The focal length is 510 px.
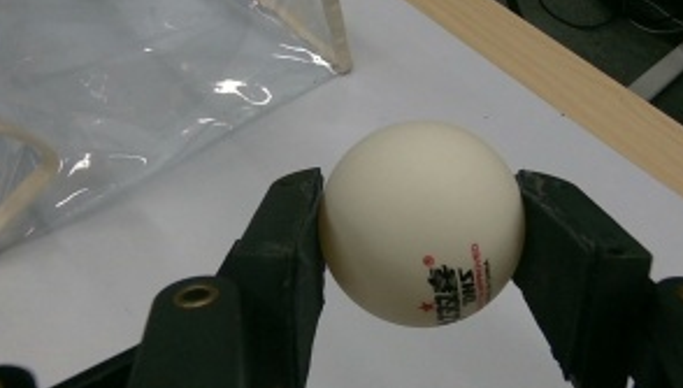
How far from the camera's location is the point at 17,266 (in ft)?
0.87

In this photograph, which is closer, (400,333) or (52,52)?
(400,333)

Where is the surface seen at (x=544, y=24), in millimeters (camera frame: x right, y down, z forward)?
(606, -505, 1448)

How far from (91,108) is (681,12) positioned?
5.752ft

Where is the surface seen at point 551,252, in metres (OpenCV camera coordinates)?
(0.034, 0.009, 0.078)

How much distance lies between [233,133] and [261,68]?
0.06m

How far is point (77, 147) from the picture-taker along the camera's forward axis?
0.30 meters

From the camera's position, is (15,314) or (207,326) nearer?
(207,326)

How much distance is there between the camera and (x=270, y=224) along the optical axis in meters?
0.08

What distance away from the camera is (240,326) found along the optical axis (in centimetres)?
6.4

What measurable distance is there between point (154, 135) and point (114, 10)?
0.420ft

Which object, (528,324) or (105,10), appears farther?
(105,10)

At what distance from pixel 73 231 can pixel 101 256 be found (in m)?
0.02

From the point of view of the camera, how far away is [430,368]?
247 millimetres

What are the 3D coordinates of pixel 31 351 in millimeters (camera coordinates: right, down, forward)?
(-141, 72, 241)

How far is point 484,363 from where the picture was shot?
0.25 meters

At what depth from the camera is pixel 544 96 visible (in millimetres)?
391

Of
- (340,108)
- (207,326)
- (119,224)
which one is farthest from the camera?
(340,108)

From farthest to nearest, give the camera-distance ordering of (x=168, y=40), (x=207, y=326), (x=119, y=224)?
1. (x=168, y=40)
2. (x=119, y=224)
3. (x=207, y=326)

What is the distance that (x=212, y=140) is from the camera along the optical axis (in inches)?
12.45

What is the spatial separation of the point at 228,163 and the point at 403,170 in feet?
0.78

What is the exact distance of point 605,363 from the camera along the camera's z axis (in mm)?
72

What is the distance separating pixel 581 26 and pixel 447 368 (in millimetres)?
1502
